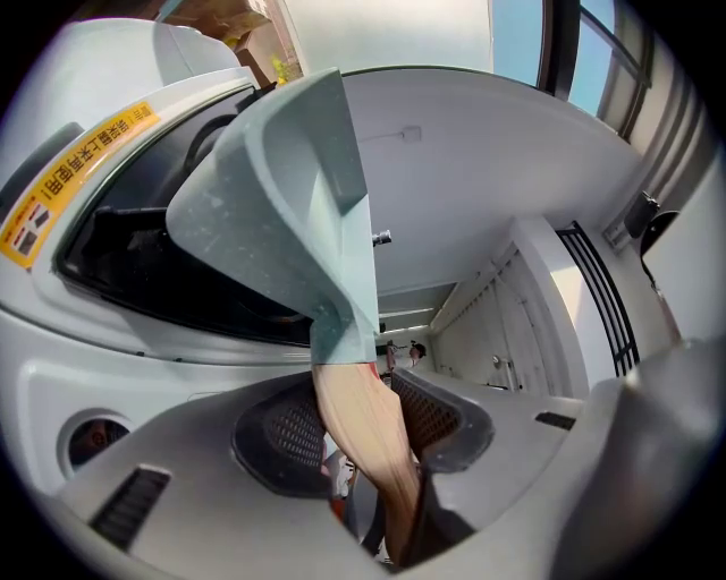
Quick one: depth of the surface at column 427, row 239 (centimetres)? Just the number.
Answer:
159.2
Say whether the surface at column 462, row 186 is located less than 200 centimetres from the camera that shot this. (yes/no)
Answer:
Yes
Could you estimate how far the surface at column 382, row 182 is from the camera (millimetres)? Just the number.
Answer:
1042
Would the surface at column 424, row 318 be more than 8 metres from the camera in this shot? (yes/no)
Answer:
No
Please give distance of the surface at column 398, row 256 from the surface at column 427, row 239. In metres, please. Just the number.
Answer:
0.347
